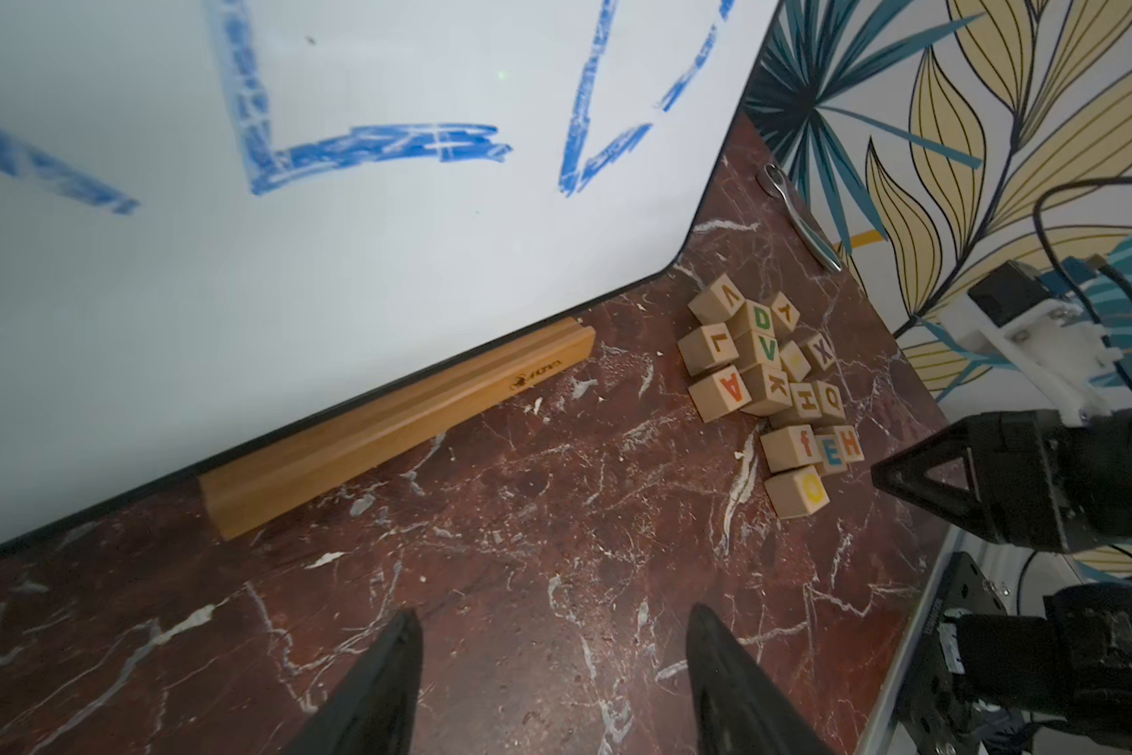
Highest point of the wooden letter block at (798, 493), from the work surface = 3.0 cm
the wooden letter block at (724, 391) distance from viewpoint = 33.6 cm
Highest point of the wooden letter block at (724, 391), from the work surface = 3.0 cm
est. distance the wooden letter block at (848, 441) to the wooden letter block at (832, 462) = 3.5 cm
